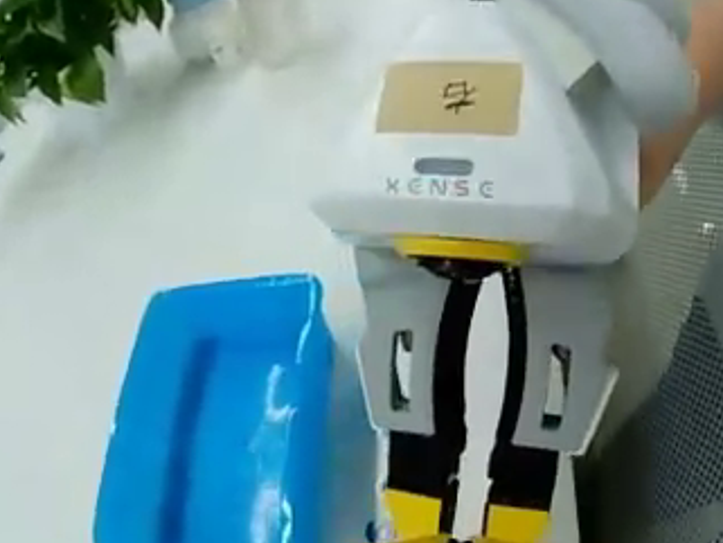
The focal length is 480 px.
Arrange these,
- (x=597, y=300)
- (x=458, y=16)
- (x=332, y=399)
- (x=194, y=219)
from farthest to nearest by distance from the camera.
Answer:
1. (x=194, y=219)
2. (x=332, y=399)
3. (x=597, y=300)
4. (x=458, y=16)

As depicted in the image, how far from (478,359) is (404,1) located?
0.640 meters

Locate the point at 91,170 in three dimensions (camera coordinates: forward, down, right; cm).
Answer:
(55.2, -13.6, -36.5)

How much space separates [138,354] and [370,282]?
18.7cm

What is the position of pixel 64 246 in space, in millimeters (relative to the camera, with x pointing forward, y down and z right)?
(458, -33, -336)

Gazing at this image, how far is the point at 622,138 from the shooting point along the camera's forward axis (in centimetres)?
8.6

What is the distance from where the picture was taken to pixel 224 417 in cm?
28.0

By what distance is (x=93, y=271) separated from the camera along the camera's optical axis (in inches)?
16.28

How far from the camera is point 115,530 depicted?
20.3 cm

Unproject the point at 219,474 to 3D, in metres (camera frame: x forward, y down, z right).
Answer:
(0.257, 0.116, -0.089)

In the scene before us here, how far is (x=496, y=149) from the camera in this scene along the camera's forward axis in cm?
7.1

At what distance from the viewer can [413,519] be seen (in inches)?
5.76

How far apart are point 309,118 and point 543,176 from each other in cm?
44.6

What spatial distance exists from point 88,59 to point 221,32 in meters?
0.199

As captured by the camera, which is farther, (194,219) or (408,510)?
(194,219)

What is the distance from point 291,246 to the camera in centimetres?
36.4

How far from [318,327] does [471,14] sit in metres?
0.206

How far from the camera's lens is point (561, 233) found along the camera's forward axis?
72 mm

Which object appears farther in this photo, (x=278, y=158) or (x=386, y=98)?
(x=278, y=158)

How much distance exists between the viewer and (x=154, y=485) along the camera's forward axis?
0.247 meters

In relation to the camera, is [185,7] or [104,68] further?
[185,7]

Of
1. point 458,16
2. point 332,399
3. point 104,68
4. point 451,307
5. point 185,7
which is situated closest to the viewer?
point 458,16

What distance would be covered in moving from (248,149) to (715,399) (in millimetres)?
453
